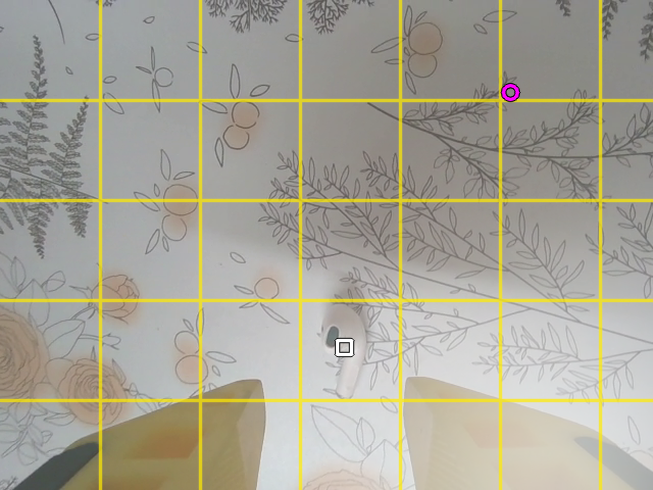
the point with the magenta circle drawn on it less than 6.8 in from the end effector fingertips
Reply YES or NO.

YES

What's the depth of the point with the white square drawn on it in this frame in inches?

5

